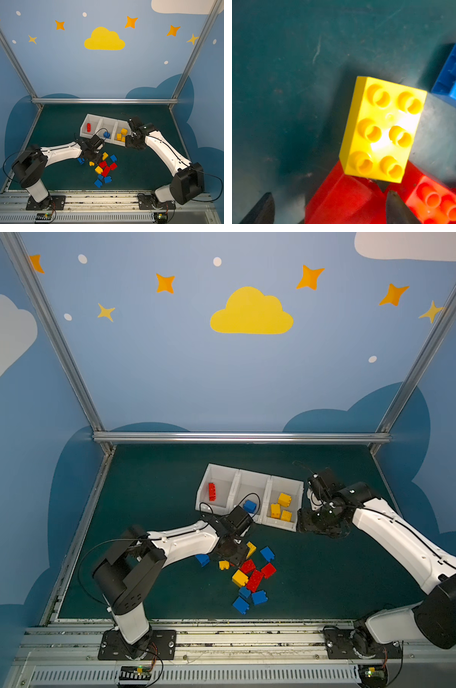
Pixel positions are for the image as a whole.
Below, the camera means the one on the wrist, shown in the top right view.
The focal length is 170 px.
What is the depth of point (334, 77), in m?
0.099
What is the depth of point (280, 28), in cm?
9.2
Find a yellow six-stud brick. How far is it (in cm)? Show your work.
Pixel: (382, 129)
Edge pixels: (369, 178), (392, 82)
Size in pixels = √((392 - 369)² + (178 - 82)²) = 99 px
Real size ≈ 4.6 cm
Distance from the camera = focal length · real size / size in pixels = 170 · 4.6 / 99 = 7.9 cm
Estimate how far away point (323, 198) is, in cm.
9.1
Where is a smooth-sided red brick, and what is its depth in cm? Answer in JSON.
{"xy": [338, 204], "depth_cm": 9.1}
